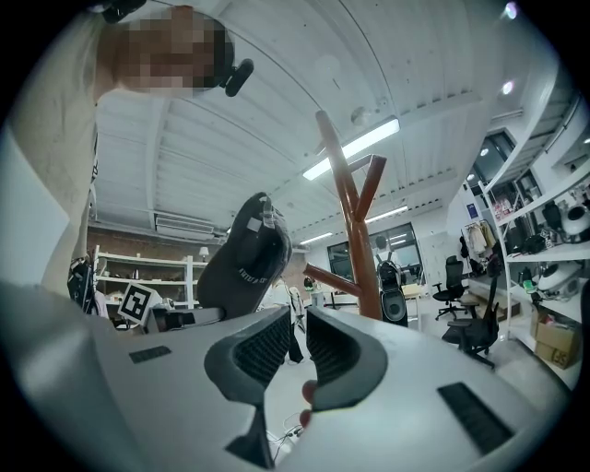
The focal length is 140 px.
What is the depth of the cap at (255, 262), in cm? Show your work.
Physical size ≈ 13.3 cm
Endpoints: (224, 244), (279, 277)
Size in pixels = √((279 − 224)² + (277 − 244)²) = 64 px
Depth = focal length × physical size / size in pixels = 140 × 13.3 / 64 = 29.1 cm
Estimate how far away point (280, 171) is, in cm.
200.4
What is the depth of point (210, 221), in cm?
315.2
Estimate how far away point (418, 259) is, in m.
3.81
